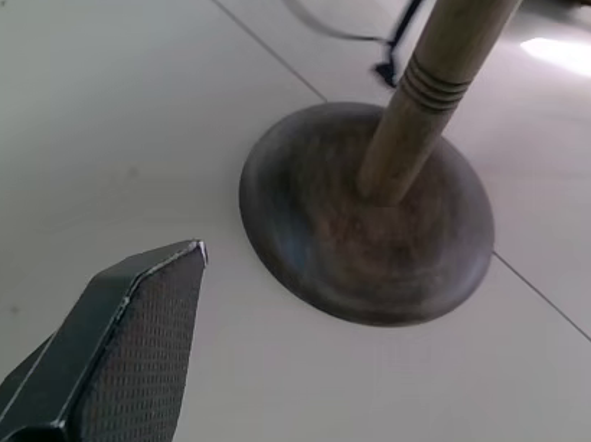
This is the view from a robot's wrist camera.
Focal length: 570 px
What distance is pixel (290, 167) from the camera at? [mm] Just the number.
299
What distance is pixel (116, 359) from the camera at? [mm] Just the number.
67
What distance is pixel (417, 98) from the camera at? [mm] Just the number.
238
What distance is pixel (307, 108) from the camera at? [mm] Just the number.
333
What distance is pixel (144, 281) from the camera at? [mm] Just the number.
77
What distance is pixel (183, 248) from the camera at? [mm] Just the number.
94
